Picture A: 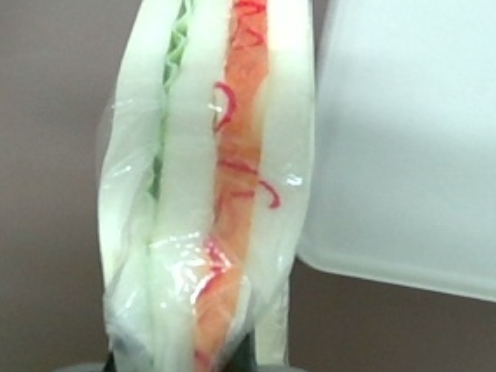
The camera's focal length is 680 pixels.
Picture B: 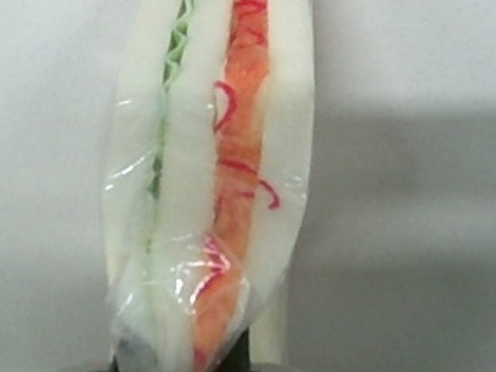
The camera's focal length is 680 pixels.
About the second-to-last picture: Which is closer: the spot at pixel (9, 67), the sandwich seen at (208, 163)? The sandwich seen at (208, 163).
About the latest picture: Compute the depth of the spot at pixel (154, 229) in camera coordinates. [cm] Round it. 13 centimetres.
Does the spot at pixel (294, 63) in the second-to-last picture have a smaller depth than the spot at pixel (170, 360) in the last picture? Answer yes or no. No.
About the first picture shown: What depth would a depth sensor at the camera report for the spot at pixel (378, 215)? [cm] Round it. 45 centimetres.
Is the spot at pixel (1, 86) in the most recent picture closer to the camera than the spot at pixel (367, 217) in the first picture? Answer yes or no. Yes.
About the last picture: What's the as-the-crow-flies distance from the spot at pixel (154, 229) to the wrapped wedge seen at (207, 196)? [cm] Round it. 1 centimetre.
